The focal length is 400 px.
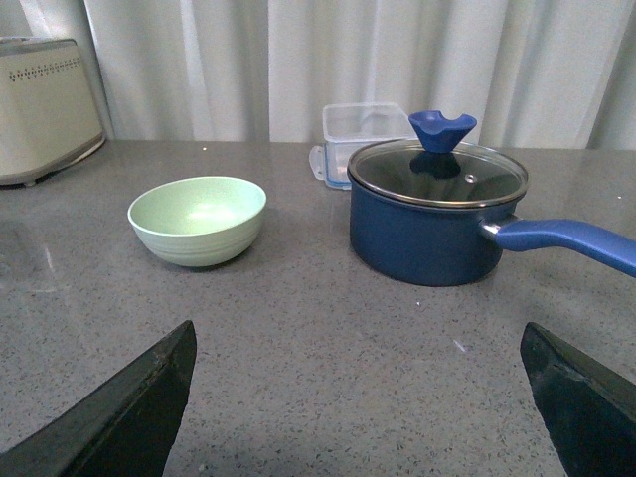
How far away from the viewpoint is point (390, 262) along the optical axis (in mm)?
367

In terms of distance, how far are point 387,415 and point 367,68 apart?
599 millimetres

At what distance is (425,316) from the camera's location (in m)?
0.330

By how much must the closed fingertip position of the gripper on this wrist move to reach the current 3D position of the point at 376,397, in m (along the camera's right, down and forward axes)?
(0.030, 0.080, 0.160)

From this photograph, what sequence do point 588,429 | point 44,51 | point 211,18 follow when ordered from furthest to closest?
point 211,18, point 44,51, point 588,429

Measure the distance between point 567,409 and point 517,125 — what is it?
0.760 meters

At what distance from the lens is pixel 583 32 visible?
62.5 centimetres

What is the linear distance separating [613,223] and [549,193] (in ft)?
0.310

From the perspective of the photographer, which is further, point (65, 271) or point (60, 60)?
point (60, 60)

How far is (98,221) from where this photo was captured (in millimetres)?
482

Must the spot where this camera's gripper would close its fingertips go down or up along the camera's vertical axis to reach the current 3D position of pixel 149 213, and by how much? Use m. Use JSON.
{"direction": "up", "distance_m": 0.053}

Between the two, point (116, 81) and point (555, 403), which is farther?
point (116, 81)

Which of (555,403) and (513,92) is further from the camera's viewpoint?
(513,92)

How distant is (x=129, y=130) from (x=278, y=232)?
487mm

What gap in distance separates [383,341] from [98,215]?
0.394 meters

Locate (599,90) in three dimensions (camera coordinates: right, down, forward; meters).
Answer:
(0.483, -0.262, 0.673)

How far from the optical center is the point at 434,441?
234 millimetres

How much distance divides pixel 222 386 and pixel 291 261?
0.158 meters

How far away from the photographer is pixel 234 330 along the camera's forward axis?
31.5 cm

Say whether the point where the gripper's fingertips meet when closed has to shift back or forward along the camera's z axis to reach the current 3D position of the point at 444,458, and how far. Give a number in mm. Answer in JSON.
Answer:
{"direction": "forward", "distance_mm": 125}

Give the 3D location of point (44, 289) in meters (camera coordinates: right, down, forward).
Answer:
(-0.255, 0.043, 0.364)

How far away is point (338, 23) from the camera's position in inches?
25.43

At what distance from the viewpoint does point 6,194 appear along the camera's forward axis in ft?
1.821

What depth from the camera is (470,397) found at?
261 mm

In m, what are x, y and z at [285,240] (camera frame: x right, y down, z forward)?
(-0.036, -0.003, 0.437)

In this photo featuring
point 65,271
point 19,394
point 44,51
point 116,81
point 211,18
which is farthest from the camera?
point 116,81

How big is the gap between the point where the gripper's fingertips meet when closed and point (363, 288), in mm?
265
